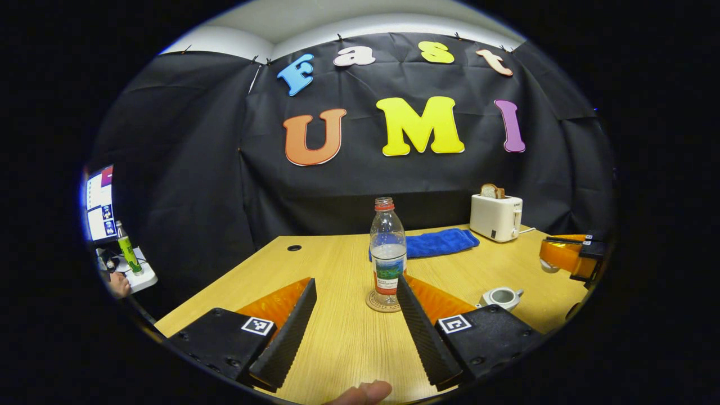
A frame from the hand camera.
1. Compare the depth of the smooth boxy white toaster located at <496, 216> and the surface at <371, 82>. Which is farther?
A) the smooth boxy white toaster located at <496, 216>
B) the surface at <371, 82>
B
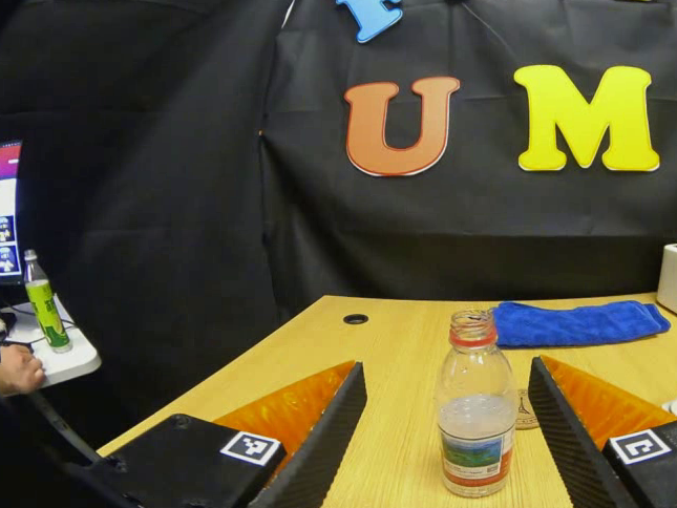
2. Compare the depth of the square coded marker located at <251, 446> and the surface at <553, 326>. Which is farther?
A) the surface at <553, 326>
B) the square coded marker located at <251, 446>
A
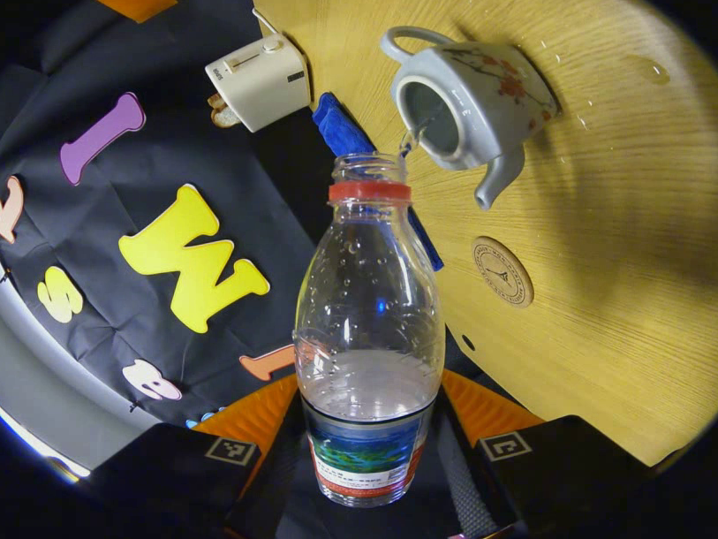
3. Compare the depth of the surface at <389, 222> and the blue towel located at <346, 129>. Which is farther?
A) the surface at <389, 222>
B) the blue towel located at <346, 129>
B
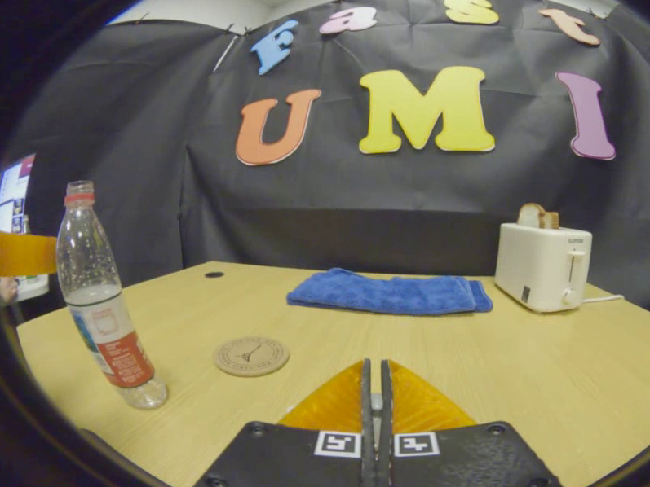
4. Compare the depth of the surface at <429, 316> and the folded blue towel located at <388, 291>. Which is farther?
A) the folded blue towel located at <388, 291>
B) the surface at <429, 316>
A
